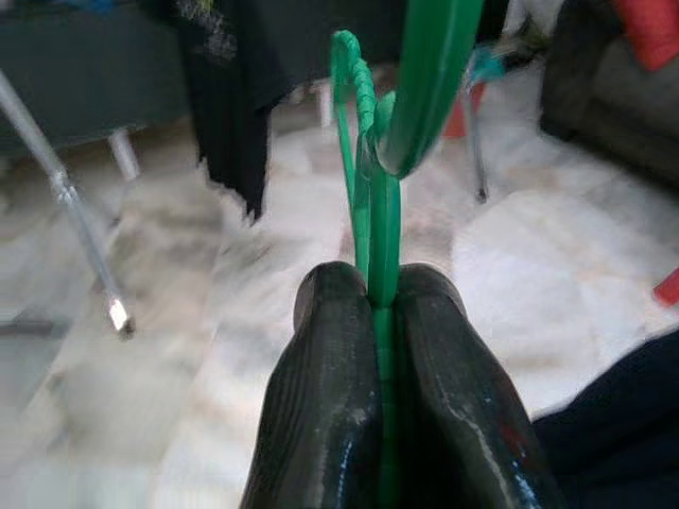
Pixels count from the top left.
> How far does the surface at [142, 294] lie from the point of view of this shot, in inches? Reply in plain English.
Roughly 40.7in.
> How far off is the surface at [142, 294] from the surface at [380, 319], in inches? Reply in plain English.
42.5in or so.
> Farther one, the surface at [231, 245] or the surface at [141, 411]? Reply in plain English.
The surface at [231, 245] is further away.
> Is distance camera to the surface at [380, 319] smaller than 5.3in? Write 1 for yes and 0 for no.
1
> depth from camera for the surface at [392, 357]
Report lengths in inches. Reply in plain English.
Approximately 3.0in.
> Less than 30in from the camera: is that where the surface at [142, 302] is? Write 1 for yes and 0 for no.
0
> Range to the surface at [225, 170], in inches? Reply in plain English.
Its depth is about 39.9in.
